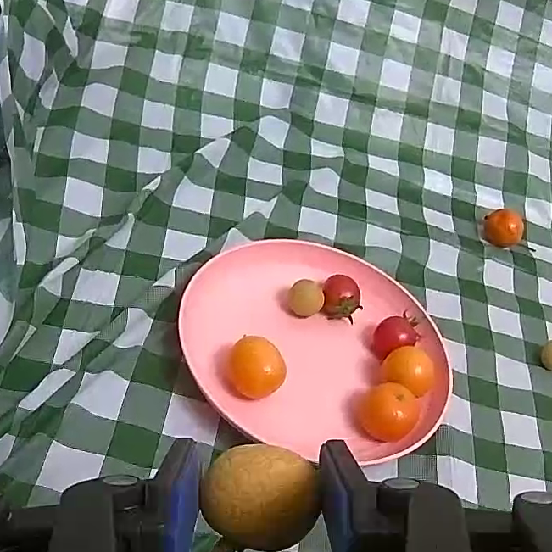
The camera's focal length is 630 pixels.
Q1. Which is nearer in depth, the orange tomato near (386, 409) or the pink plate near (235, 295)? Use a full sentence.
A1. Between the orange tomato near (386, 409) and the pink plate near (235, 295), the one closer to the camera is the orange tomato.

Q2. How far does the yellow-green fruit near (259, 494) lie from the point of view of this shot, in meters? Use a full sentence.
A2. Measured from the camera, the yellow-green fruit near (259, 494) is 0.126 m away.

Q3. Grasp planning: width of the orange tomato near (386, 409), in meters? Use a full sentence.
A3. To fit around the orange tomato near (386, 409), the fingers should spread 0.039 m.

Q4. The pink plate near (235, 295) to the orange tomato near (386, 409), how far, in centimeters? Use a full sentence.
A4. The orange tomato near (386, 409) lies at a distance from the pink plate near (235, 295) of about 13.9 cm.

